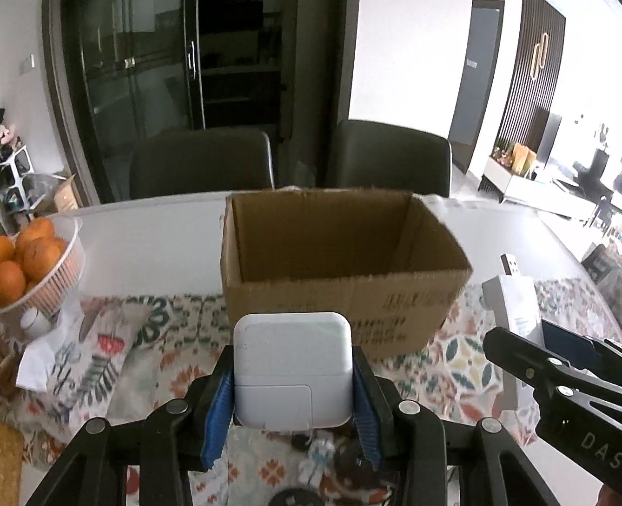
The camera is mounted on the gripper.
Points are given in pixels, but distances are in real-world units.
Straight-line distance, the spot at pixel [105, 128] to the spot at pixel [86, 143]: 15.3 centimeters.
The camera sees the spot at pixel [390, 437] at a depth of 6.2 centimeters.
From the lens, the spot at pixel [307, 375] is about 9.0 centimeters away.
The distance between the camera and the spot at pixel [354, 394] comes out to 9.0 centimeters.
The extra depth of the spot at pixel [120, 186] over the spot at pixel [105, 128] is 26.6 centimeters.
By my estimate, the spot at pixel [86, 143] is 119.3 centimeters from the camera.
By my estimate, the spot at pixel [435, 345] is 35.4 centimeters from the camera.
